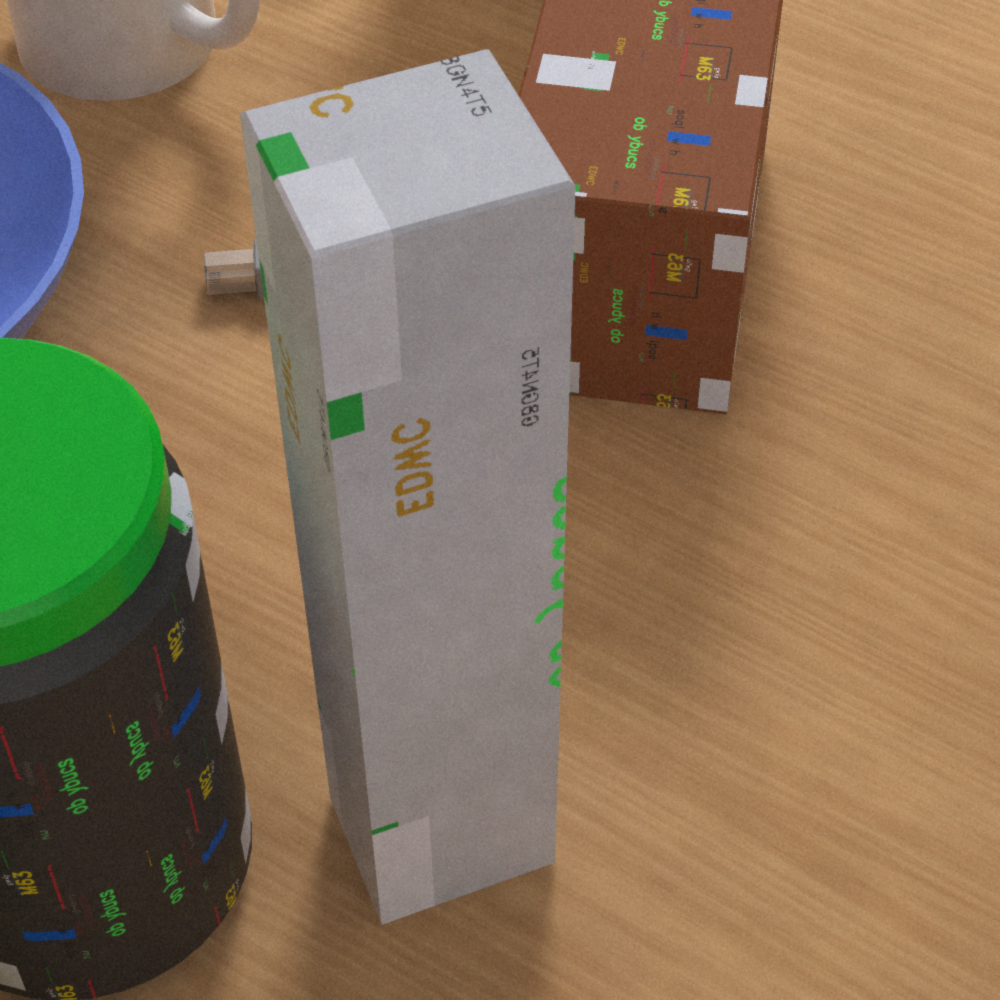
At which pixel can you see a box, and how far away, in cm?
[656, 183], 53.8 cm

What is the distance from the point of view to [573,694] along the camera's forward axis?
527mm

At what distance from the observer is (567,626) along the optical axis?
21.30 inches

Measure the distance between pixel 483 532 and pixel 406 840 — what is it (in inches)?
4.06

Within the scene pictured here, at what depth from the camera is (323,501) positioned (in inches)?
14.90

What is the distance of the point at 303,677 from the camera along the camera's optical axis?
1.743 feet

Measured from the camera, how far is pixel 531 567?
0.401 meters

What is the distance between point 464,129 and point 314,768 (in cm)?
22.2

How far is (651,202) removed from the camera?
53.3cm

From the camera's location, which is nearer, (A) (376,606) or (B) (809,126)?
(A) (376,606)

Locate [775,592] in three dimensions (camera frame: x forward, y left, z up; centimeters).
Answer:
(54.8, -7.4, -2.5)

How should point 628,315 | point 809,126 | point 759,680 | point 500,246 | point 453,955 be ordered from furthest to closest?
point 809,126, point 628,315, point 759,680, point 453,955, point 500,246

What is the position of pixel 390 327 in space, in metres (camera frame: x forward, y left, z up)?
(0.336, 0.018, 0.028)

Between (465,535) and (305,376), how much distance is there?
0.049m

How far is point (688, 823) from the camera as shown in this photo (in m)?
0.503

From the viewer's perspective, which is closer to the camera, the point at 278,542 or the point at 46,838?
the point at 46,838

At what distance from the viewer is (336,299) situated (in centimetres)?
32.7

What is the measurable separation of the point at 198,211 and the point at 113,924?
0.271m
